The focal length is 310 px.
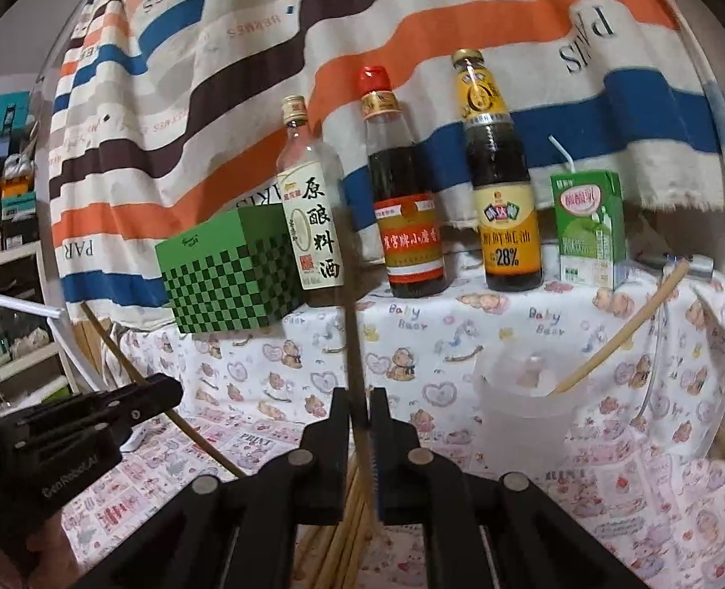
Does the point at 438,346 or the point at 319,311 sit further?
the point at 319,311

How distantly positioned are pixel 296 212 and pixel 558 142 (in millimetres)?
292

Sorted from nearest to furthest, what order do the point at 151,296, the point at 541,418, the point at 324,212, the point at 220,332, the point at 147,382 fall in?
the point at 147,382 → the point at 541,418 → the point at 324,212 → the point at 220,332 → the point at 151,296

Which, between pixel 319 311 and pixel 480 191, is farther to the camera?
pixel 319 311

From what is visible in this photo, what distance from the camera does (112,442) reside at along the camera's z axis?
88 mm

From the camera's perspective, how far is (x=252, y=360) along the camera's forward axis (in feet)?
1.209

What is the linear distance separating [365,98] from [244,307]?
0.855 ft

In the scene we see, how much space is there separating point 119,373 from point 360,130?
2.120 feet

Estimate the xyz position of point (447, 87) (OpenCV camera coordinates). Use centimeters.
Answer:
(8.5, -21.0, 25.4)

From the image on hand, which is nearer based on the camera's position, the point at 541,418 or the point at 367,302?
the point at 541,418

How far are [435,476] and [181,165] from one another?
47.5 cm

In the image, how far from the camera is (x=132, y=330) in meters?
0.488

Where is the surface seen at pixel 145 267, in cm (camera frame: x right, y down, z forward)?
(-36.7, -5.3, 43.2)

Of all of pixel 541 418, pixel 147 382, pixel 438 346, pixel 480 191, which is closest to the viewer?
pixel 147 382

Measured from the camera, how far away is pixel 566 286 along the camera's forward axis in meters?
0.243

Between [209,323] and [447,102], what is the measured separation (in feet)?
1.210

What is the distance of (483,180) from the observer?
250mm

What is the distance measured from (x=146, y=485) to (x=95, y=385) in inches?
7.63

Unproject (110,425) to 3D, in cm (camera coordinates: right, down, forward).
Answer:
(-11.4, 5.6, 9.6)

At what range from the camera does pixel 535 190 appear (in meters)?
0.278

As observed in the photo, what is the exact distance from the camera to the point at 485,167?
0.804 feet

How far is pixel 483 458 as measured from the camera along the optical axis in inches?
9.71

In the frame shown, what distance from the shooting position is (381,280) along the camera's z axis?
0.390 meters
